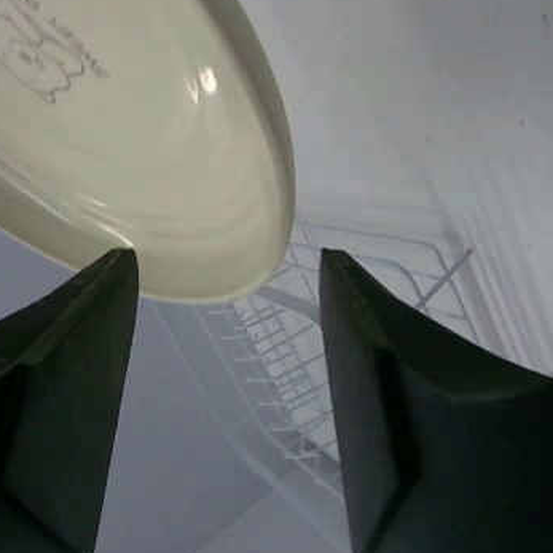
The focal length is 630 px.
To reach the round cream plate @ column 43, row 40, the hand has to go left.
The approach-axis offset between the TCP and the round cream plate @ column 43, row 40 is 2.6 inches.
